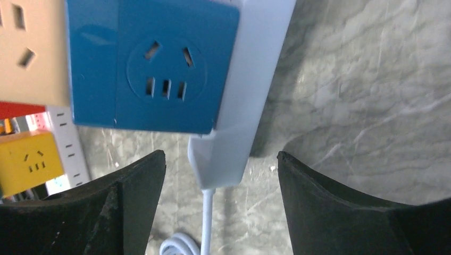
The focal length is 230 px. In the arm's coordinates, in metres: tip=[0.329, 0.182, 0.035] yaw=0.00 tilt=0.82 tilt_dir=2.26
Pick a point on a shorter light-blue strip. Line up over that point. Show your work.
Shorter light-blue strip: at (255, 69)
Where the gripper would land: (220, 155)
Gap right in the picture ~ 0.031 m
Gap up in the picture ~ 0.055 m
Picture right, in the arm's axes = (cos(yaw), sin(yaw)) = (cos(0.00), sin(0.00)) = (1.000, 0.000)
Picture up, in the arm's axes = (-sin(yaw), cos(yaw)) = (0.000, 1.000)
Move = gap right * picture right + gap up * picture up = 0.031 * (1.000, 0.000) + 0.055 * (0.000, 1.000) = (0.031, 0.055) m
Target = tip + move = (0.329, 0.182) + (0.031, 0.055) = (0.360, 0.237) m
Length of the move = sqrt(0.031**2 + 0.055**2) = 0.063 m
Lined up to begin with (within 0.02 m)? 0.063 >= 0.02, so no
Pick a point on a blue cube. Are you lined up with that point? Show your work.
Blue cube: at (154, 64)
Where the gripper would land: (220, 155)
Gap right in the picture ~ 0.008 m (measured parallel to the ground, though from here the point appears left of the landing spot)
Gap up in the picture ~ 0.058 m
Picture right, in the arm's axes = (cos(yaw), sin(yaw)) = (cos(0.00), sin(0.00)) = (1.000, 0.000)
Picture up, in the arm's axes = (-sin(yaw), cos(yaw)) = (0.000, 1.000)
Move = gap right * picture right + gap up * picture up = 0.008 * (1.000, 0.000) + 0.058 * (0.000, 1.000) = (0.008, 0.058) m
Target = tip + move = (0.329, 0.182) + (0.008, 0.058) = (0.337, 0.240) m
Length of the move = sqrt(0.008**2 + 0.058**2) = 0.059 m
Lined up (within 0.02 m)? 0.059 >= 0.02, so no
